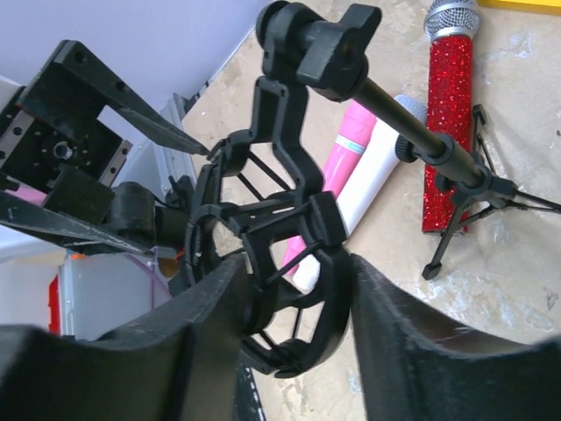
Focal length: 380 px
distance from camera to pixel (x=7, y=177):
290 millimeters.
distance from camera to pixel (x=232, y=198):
585 millimeters.
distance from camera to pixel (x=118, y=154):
344 millimeters.
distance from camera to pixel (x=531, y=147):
316 millimeters.
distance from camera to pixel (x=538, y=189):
307 millimeters.
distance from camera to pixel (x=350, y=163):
411 millimeters.
